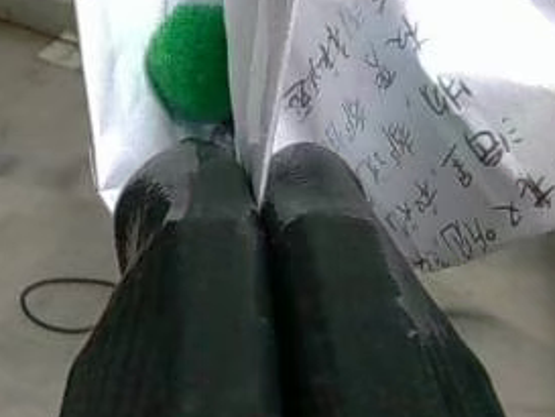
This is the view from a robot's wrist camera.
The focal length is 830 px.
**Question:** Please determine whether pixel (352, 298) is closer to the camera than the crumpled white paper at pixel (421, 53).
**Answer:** Yes.

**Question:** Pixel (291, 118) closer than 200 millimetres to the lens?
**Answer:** Yes.

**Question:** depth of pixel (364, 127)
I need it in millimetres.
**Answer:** 117

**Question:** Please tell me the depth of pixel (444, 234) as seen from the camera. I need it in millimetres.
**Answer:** 120

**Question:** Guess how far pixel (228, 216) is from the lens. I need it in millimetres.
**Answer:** 74

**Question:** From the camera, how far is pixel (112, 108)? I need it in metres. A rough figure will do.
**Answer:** 0.12

